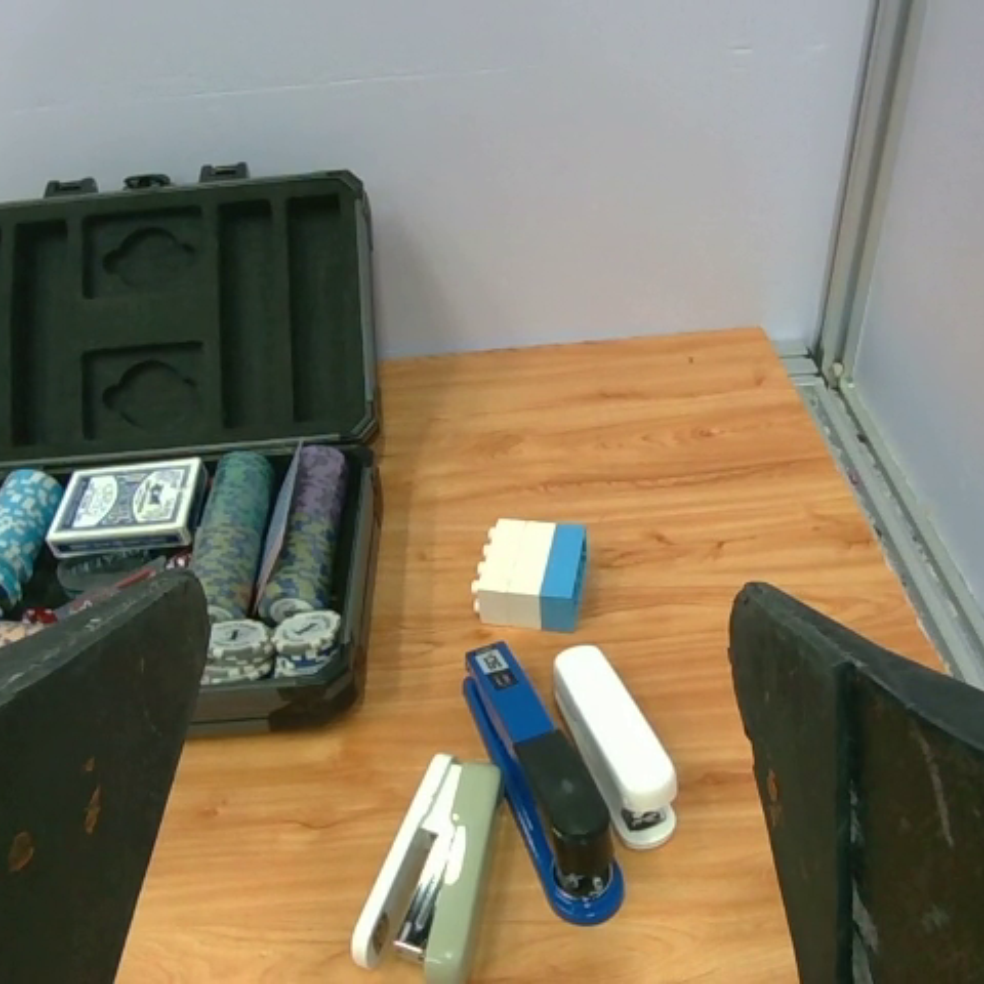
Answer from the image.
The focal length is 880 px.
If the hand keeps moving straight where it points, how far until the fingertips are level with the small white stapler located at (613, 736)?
4in
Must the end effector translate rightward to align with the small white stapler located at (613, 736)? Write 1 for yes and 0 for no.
1
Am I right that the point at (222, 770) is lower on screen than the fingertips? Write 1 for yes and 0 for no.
1
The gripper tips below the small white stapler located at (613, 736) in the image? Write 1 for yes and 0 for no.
0
